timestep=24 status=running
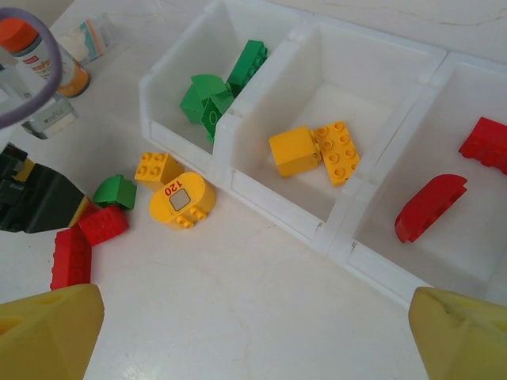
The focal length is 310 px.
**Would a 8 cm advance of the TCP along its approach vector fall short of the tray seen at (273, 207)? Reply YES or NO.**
YES

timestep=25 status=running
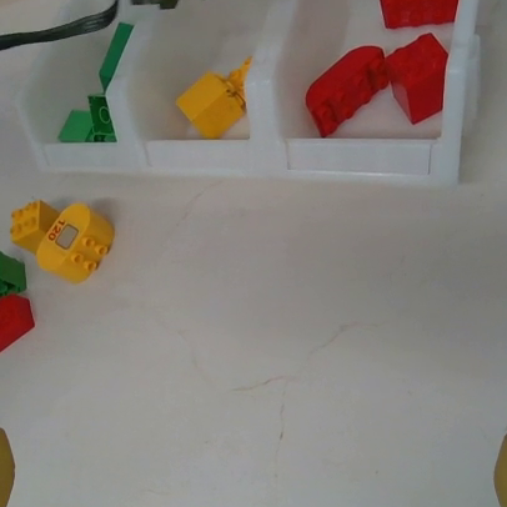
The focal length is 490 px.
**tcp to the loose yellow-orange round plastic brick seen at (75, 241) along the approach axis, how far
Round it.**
About 29 cm

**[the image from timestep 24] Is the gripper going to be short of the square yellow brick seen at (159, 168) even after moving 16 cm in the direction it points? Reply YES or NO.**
YES

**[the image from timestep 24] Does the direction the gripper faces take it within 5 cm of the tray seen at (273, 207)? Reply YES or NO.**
NO

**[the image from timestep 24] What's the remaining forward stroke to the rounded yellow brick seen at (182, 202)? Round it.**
About 20 cm

